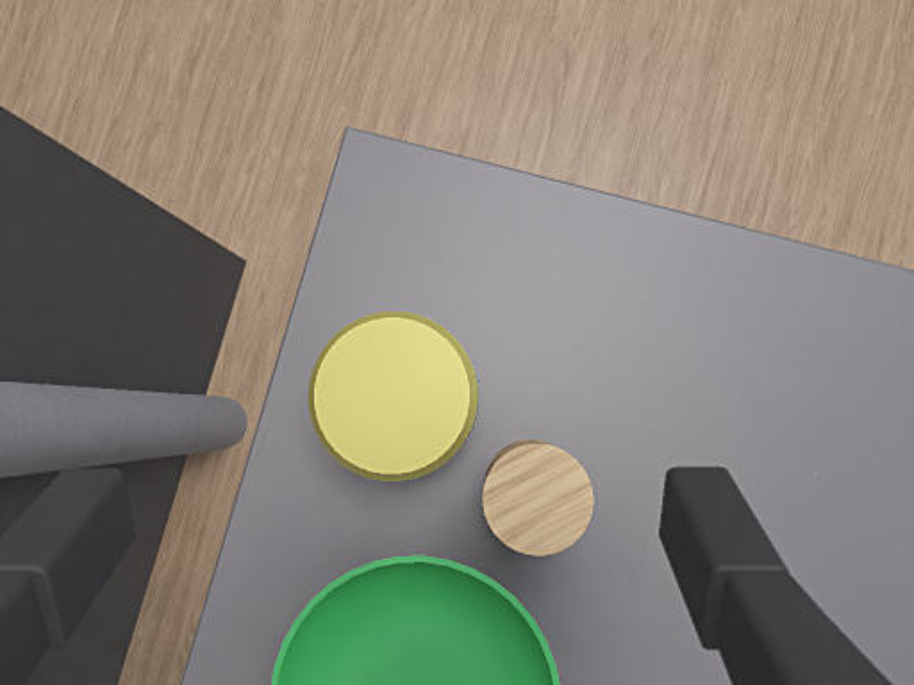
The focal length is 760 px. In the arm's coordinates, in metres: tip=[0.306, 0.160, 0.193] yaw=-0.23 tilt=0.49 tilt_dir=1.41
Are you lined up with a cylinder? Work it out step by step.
Cylinder: pixel (536, 496)
Spot straight below the gripper: (459, 445)
Offset right in the image ≈ 0.036 m
Offset up in the image ≈ -0.021 m
Image right, in the arm's axes = (cos(yaw), sin(yaw)) = (cos(-0.23), sin(-0.23)) = (0.974, -0.228)
Image up, in the arm's axes = (-sin(yaw), cos(yaw)) = (0.228, 0.974)
Move = offset right · image right + offset up · image up = 0.036 · (0.974, -0.228) + (-0.021) · (0.228, 0.974) = (0.030, -0.029) m
Target = tip + move = (0.306, 0.160) + (0.030, -0.029) = (0.336, 0.131) m
Length of the move = √(0.030² + (-0.029)²) = 0.042 m
Lined up (within 0.02 m)? 0.042 ≥ 0.02, so no
